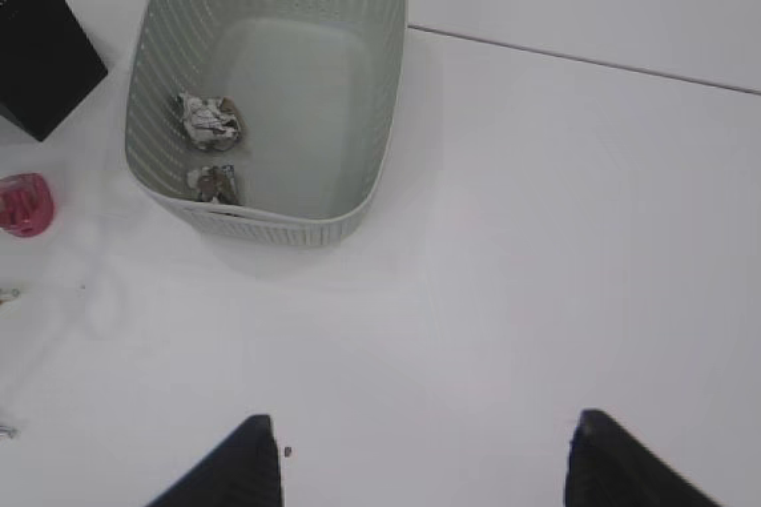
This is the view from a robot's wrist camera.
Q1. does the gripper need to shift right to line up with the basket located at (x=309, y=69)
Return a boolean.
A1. False

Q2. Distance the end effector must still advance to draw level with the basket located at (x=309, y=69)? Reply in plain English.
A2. The fingertips would draw level with the basket located at (x=309, y=69) after a forward move of 42.8 centimetres.

